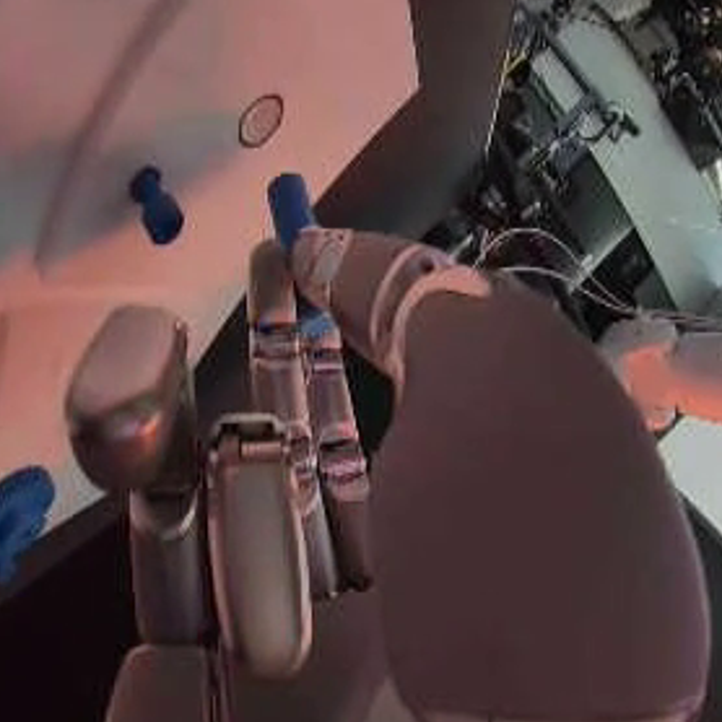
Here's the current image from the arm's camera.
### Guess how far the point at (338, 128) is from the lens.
183 millimeters

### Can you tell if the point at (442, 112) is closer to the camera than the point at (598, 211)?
yes

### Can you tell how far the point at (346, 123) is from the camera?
183 millimeters

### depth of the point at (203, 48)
87 millimeters

